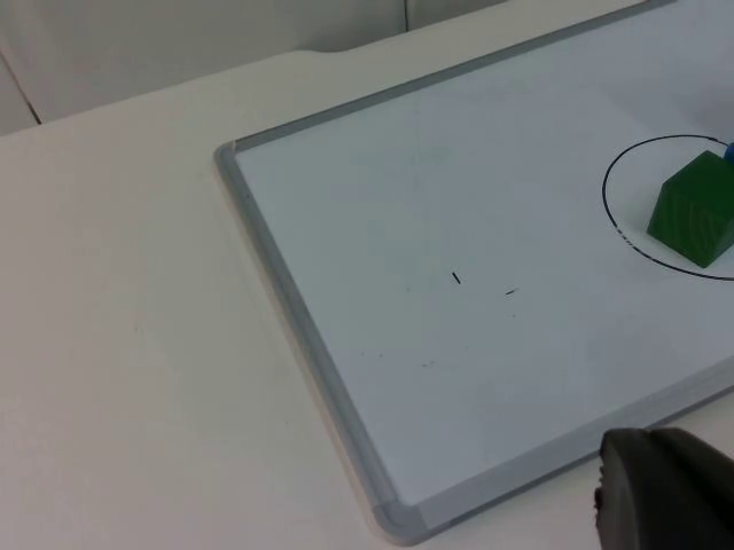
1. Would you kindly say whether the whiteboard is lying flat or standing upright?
Lying flat
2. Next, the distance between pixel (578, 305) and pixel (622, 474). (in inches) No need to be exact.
15
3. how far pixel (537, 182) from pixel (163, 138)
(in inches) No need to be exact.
13
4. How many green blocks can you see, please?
There is one green block.
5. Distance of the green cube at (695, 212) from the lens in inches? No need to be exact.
18
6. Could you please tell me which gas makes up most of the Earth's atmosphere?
Nitrogen
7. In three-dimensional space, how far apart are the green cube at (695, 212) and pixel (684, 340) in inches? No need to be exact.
3
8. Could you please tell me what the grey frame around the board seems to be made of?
Plastic or metal
